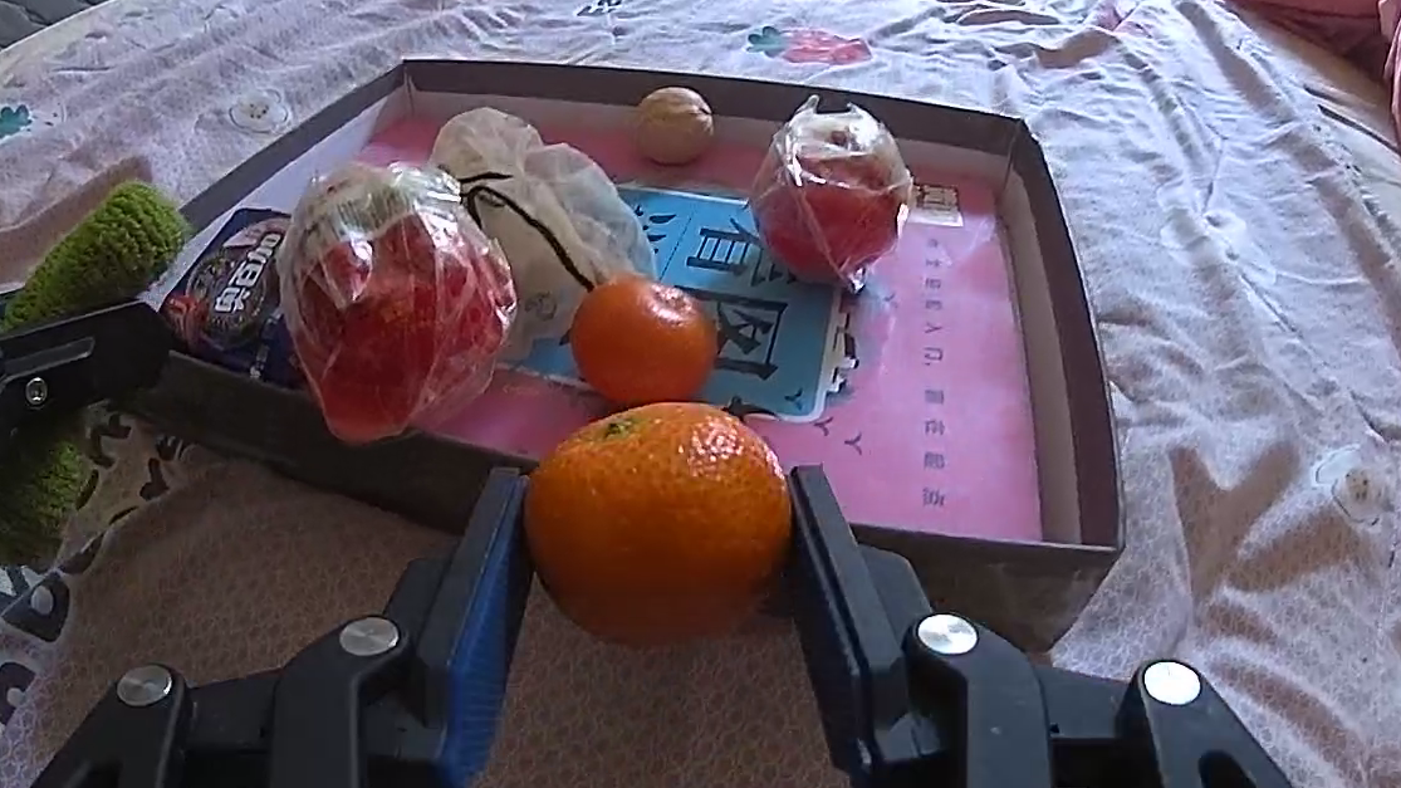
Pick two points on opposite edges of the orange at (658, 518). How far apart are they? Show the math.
Physical size ≈ 3.4 cm
Edge pixels: (642, 407), (676, 641)
Size in pixels = √((676 - 642)² + (641 - 407)²) = 236 px
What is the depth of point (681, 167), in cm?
32.0
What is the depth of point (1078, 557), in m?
0.127
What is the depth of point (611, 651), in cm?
15.2
